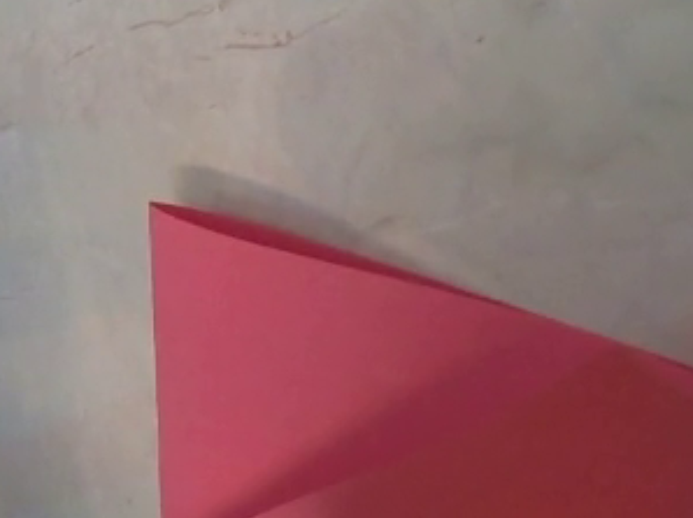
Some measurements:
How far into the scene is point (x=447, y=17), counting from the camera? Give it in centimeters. 8.6 centimeters
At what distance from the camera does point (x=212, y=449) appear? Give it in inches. 4.7 inches
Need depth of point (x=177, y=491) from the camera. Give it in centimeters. 12.8 centimeters
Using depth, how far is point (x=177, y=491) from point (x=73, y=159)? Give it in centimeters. 5.1 centimeters
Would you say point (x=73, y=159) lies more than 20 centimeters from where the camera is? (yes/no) no
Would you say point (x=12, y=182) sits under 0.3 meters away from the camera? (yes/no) yes
